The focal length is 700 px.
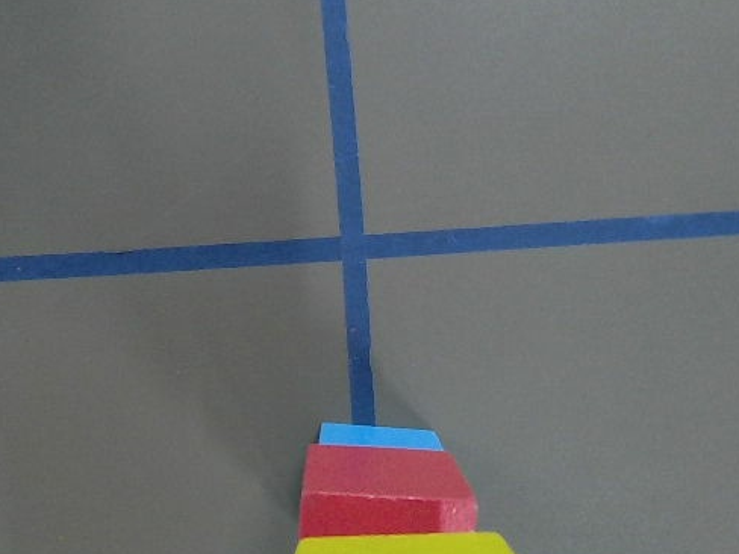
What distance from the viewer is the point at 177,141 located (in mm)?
284

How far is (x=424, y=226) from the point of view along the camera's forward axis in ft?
0.947

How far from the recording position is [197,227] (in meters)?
0.286

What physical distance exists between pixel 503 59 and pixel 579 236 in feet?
0.255

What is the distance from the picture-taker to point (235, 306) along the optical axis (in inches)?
11.34

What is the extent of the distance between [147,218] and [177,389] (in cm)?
7.1

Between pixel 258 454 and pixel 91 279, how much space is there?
0.100m

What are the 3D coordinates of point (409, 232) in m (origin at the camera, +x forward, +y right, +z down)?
(0.288, 0.016, -0.018)

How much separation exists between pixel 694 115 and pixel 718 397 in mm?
117

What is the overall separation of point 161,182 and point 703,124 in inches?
8.68

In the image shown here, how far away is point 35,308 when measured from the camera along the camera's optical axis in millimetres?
286

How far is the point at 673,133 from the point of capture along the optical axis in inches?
11.39

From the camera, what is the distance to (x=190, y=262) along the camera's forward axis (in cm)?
28.7

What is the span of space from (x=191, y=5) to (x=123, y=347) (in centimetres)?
14.0

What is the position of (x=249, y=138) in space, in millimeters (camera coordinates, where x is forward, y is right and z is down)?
(285, -48, -56)

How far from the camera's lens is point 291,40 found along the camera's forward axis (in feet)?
0.931

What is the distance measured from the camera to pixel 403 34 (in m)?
0.285

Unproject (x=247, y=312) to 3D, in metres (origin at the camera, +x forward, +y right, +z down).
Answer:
(0.288, -0.050, 0.015)
